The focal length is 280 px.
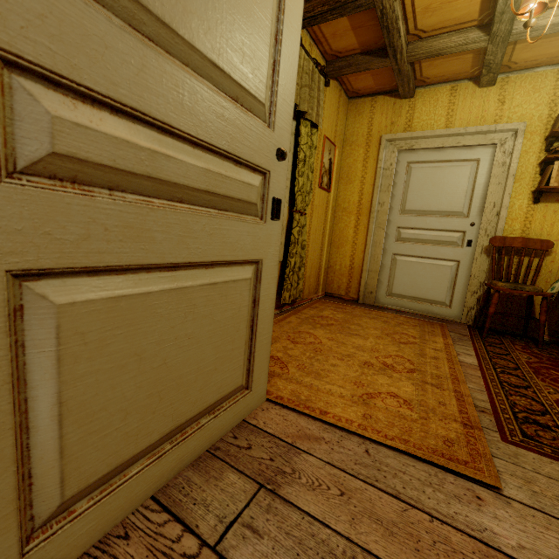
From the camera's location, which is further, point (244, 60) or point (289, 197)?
point (289, 197)

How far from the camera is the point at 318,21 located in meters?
2.53

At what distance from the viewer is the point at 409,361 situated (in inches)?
85.3

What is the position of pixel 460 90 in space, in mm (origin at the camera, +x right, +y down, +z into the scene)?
(2183, -2278, 3367)

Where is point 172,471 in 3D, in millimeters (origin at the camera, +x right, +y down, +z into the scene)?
(-362, 648, 945)

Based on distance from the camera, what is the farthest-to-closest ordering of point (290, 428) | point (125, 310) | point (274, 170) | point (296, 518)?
point (290, 428) → point (274, 170) → point (296, 518) → point (125, 310)

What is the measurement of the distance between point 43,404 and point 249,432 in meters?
0.86

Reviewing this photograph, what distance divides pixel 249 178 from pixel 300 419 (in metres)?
1.14

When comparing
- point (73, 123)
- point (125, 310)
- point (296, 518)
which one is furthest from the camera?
point (296, 518)

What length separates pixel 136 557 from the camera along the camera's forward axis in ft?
2.43

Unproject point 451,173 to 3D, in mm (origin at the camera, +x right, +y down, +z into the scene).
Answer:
(2167, -1340, 3529)

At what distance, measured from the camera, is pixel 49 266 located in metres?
0.56

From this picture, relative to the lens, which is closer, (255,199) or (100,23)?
(100,23)

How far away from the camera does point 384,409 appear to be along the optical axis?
1498mm

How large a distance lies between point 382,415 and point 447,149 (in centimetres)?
351

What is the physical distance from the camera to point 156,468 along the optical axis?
88 cm

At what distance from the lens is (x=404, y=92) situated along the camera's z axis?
3.52 meters

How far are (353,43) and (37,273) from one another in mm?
3634

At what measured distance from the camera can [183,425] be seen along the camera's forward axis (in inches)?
38.2

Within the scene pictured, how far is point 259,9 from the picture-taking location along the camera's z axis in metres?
0.95

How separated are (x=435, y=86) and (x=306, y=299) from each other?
313cm

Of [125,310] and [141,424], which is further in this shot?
[141,424]

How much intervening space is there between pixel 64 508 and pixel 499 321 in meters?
4.16
